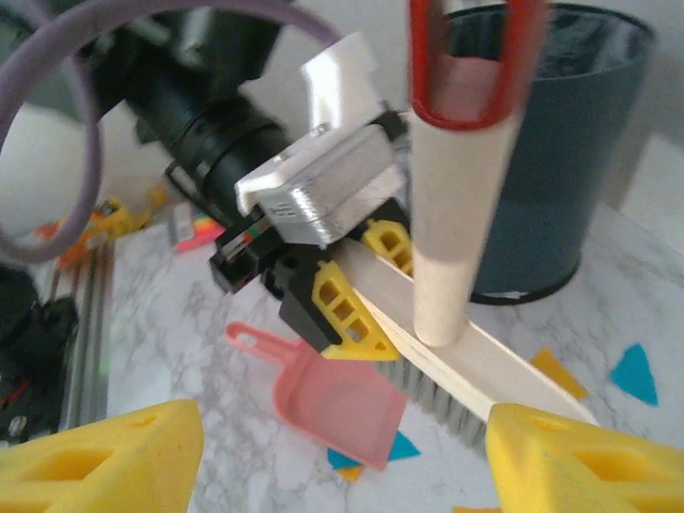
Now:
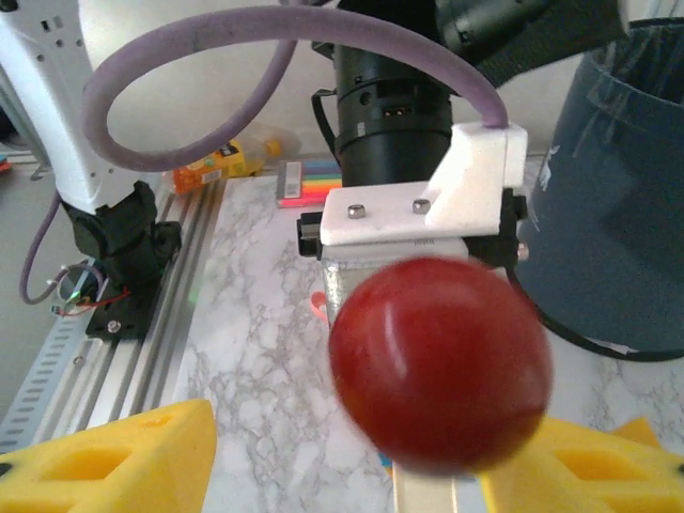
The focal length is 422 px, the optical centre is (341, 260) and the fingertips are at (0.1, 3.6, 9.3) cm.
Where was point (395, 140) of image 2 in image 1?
[242, 148]
